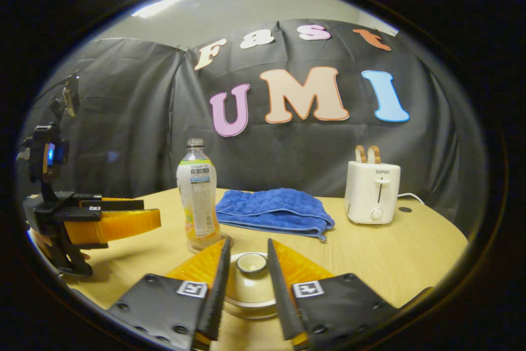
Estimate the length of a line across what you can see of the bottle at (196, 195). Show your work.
Real span ≈ 5.3 cm
Opposite edges: (180, 197), (215, 194)
Span in pixels = √((215 − 180)² + (197 − 194)²) = 35 px
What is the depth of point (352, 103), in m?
0.51
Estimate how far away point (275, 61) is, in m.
0.63
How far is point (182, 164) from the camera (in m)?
0.21
